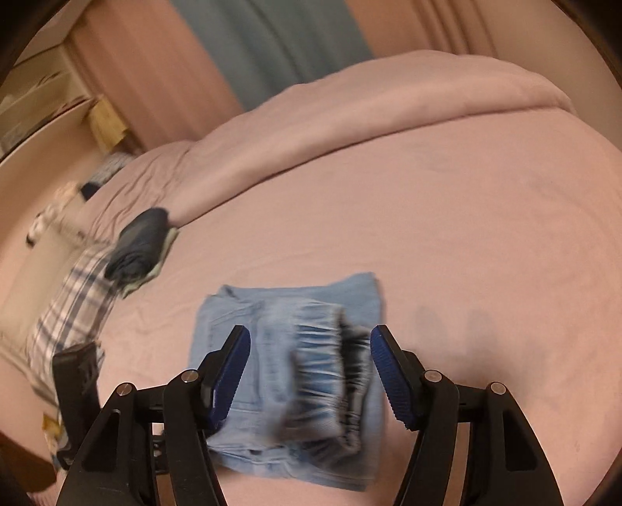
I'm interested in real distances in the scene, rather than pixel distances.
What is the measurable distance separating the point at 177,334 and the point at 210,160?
0.662 metres

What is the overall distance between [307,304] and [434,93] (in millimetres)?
476

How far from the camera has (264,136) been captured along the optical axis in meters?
0.540

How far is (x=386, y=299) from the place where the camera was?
0.690 ft

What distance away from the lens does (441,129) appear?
0.356m

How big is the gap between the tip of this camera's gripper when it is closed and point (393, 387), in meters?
0.059

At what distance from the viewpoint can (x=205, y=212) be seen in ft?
2.011

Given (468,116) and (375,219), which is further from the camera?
(468,116)

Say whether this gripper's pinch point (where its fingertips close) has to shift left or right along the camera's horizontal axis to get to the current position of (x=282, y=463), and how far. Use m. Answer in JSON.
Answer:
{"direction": "left", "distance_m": 0.022}

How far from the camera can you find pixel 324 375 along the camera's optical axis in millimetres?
147

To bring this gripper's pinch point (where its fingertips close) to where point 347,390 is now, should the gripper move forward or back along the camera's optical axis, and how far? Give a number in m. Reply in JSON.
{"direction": "forward", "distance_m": 0.023}

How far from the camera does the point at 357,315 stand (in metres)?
0.208

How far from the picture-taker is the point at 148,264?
1.701 feet

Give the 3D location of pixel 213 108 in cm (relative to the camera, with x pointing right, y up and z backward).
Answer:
(-52.2, 84.4, -102.5)

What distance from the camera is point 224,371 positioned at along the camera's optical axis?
0.079 meters

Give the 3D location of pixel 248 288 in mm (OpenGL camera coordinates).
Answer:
(-76, -30, -295)

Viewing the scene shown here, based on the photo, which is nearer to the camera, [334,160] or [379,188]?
[379,188]

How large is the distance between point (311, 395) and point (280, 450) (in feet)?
0.173

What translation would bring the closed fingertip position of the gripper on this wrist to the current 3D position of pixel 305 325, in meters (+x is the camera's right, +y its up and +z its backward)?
(-0.004, -0.007, -0.038)

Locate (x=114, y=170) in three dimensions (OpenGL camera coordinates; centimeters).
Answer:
(-105.8, 50.8, -91.0)

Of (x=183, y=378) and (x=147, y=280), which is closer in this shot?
(x=183, y=378)

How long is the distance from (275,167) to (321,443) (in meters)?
0.513

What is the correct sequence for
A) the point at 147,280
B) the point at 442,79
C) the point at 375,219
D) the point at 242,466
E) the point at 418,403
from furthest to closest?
the point at 147,280, the point at 442,79, the point at 375,219, the point at 242,466, the point at 418,403

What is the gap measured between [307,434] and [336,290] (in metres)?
0.139

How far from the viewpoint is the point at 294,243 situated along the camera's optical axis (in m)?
0.333

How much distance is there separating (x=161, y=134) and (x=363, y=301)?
152.1cm

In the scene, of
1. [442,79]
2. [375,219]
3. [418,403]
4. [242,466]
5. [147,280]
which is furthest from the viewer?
[147,280]
